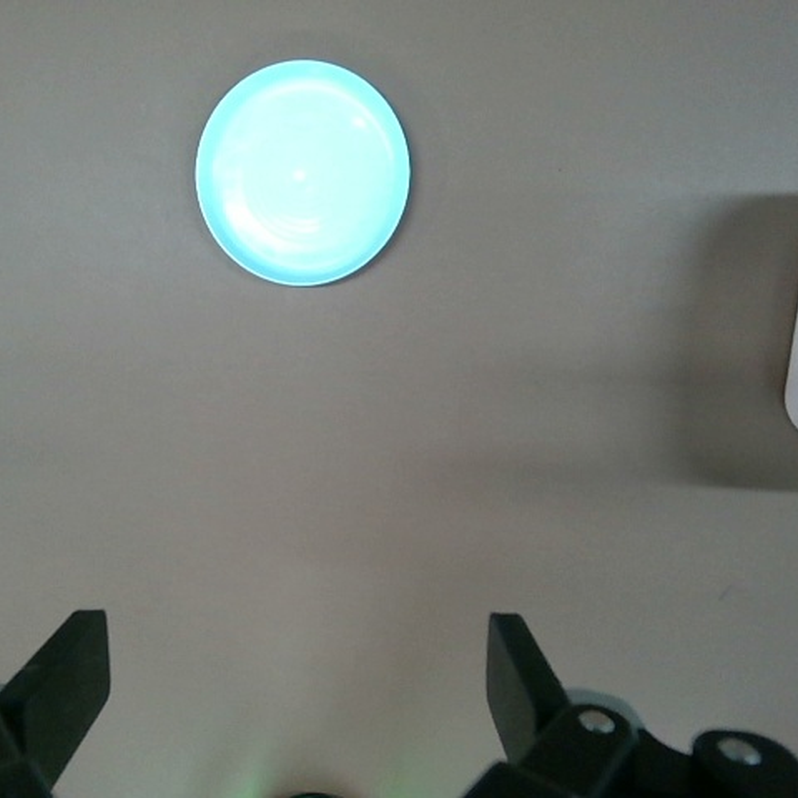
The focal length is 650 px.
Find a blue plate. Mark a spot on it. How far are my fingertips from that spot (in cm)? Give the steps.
Where the fingertips would meet: pixel (297, 649), depth ≈ 16.4 cm
Blue plate: pixel (303, 172), depth ≈ 56.1 cm
Forward = object depth − fingertip depth = 56.1 − 16.4 = 39.7 cm
Right of the fingertips ≈ -2.0 cm
Down from the fingertips ≈ -26.6 cm
Total distance = √(forward² + right² + down²) = √(39.7² + (-2.0)² + (-26.6)²) = 47.8 cm
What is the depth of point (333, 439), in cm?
61.0
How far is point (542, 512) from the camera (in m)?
0.605
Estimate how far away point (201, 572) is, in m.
0.648
